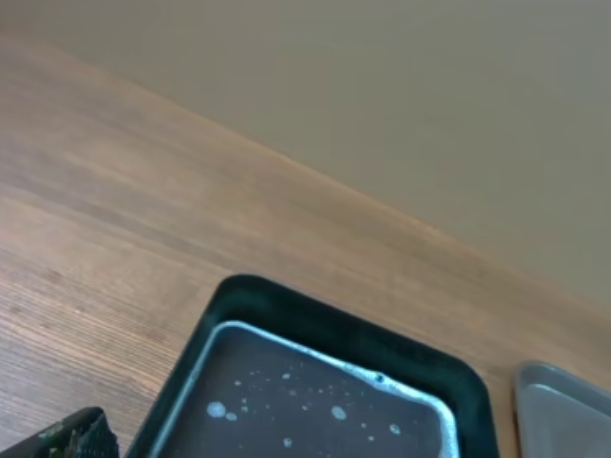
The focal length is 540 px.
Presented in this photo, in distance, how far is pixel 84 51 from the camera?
2.043 ft

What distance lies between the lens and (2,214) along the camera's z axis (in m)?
0.370

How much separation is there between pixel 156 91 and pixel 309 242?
0.273 meters

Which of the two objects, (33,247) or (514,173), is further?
(514,173)

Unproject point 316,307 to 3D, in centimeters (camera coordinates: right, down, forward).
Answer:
(0.8, 5.0, 34.2)

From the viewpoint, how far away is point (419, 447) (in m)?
0.317

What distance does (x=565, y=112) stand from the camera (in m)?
0.538

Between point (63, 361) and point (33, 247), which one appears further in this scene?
point (33, 247)

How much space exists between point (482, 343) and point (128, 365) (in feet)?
0.959

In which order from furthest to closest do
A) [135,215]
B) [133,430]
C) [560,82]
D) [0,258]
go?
1. [560,82]
2. [135,215]
3. [0,258]
4. [133,430]

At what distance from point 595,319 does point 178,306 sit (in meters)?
0.487

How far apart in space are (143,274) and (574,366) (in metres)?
0.394

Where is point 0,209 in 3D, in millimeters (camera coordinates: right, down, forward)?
(-193, -12, 374)

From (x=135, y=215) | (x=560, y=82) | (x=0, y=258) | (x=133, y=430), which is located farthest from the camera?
(x=560, y=82)

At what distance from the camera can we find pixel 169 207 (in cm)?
44.9

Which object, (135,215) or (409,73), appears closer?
(135,215)

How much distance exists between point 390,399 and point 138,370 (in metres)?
0.154

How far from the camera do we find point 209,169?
1.721ft

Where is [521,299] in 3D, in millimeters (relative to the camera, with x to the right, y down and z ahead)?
(236, 77, 554)

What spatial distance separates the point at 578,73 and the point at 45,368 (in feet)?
1.722

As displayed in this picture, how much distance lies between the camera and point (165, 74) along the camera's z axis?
2.019 feet

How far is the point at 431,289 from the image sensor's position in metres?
0.496

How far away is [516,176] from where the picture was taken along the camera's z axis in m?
0.580
